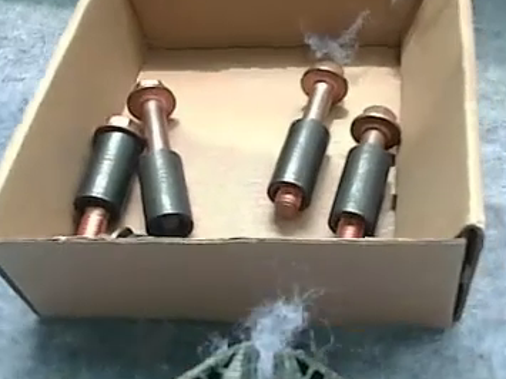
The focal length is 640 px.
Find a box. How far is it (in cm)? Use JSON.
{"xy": [225, 23], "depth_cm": 29.1}
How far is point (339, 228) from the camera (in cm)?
22.8
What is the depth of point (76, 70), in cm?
24.8
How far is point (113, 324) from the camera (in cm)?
22.6
